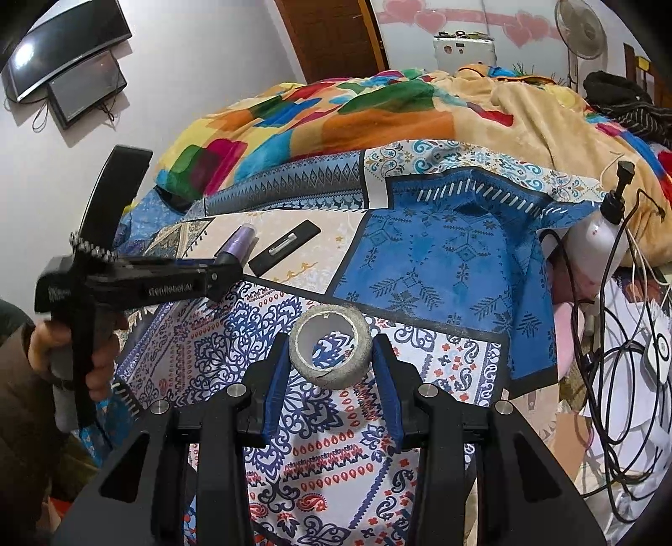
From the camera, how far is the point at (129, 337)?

23.3 cm

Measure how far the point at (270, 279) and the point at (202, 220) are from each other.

20.7 cm

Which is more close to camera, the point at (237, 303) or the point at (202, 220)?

the point at (237, 303)

